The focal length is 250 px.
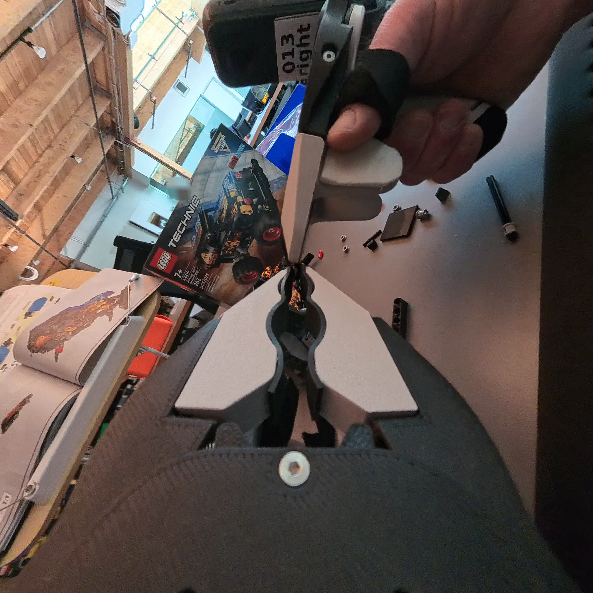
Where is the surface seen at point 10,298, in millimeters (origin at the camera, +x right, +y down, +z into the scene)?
(-481, 3, 418)

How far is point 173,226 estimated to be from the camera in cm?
37.4

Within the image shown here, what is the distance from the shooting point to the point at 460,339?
0.509ft

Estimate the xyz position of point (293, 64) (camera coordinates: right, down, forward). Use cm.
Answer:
(-0.2, -17.1, 18.3)

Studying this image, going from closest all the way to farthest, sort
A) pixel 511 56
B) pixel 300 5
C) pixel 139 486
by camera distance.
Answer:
pixel 139 486 < pixel 511 56 < pixel 300 5

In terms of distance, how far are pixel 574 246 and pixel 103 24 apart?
232.91 inches

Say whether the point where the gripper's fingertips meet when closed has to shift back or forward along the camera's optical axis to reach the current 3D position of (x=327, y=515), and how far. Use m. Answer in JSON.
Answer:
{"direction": "back", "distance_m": 0.108}

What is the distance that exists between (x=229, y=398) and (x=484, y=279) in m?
0.170

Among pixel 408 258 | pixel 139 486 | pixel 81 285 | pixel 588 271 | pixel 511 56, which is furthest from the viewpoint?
pixel 81 285

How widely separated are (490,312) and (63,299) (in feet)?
1.658

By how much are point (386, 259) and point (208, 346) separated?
7.89 inches

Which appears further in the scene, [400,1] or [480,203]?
[480,203]

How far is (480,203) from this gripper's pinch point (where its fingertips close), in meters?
0.149

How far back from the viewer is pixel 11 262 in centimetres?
464.2

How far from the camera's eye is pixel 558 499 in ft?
0.291

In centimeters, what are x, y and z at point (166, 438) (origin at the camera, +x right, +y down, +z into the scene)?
(-3.0, 3.3, 5.8)

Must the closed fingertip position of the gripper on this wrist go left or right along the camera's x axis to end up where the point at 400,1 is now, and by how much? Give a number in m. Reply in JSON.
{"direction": "right", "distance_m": 0.050}

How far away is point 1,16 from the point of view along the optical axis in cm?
253.5

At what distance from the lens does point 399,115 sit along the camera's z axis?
14.4 cm

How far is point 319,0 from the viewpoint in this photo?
0.155 meters

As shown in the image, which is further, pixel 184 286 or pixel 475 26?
pixel 184 286

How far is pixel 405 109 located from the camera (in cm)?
14.3

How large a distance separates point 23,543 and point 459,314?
1.502 ft

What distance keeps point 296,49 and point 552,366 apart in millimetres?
240

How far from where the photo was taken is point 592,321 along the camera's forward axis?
10.0 cm

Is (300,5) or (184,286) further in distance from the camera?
(184,286)

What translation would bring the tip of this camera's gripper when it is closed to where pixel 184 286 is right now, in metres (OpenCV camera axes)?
(-0.174, 0.000, 0.236)
